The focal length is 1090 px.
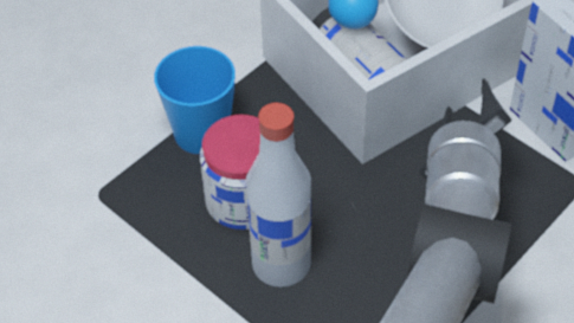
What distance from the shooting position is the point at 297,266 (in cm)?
109.3

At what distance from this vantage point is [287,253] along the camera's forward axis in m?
1.066

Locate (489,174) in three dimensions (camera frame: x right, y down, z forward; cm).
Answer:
(18.6, 1.2, 99.6)

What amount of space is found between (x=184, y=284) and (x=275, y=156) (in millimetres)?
217

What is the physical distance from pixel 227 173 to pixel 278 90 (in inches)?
8.73

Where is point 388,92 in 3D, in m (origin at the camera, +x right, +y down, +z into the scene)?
(0.107, -0.072, 1.139)

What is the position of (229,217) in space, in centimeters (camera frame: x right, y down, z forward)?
(-6.0, 5.7, 113.6)

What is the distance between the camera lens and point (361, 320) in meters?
1.087

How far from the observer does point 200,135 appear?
3.892 feet

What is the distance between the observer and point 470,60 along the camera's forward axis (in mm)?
1195

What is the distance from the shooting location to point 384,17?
1.345 metres

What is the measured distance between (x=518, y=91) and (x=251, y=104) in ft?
1.006

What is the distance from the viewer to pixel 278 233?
1038 millimetres

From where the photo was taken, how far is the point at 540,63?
1.155 meters

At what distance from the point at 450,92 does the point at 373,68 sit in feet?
0.309

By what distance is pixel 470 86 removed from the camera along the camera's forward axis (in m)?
1.235
